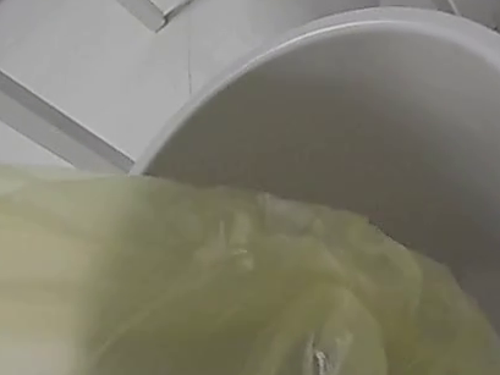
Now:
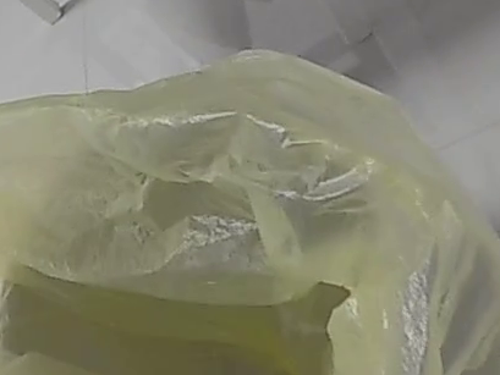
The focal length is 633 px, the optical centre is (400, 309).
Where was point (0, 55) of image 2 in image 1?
[103, 63]
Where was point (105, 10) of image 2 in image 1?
[209, 18]
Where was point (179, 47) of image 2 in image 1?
hidden
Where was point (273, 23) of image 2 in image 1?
hidden
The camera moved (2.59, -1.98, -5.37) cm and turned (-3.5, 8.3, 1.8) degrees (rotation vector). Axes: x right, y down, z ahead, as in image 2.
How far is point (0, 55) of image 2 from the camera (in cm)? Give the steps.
Match in image 1: (103, 63)
Lens distortion: too large to triangulate
Depth ≈ 79.3 cm
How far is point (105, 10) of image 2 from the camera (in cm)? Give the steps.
Match in image 1: (209, 18)
Lens distortion: too large to triangulate
Depth ≈ 72.6 cm
